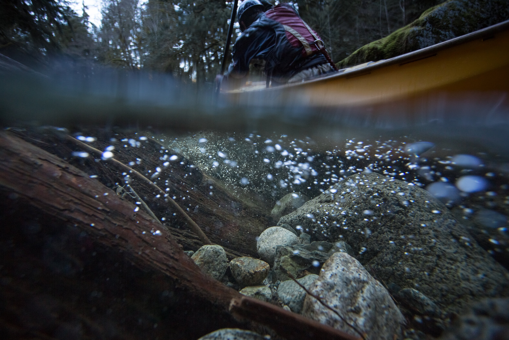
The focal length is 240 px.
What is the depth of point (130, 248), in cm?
51.7
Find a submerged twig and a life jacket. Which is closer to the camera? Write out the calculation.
Submerged twig: pixel (152, 184), depth ≈ 77.7 cm
Life jacket: pixel (296, 29), depth ≈ 146.7 cm
Depths: 77.7 < 146.7
Answer: submerged twig
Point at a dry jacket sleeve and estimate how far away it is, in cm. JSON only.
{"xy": [251, 49], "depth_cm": 161.7}
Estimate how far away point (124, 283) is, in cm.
51.1
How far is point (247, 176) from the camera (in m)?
1.01
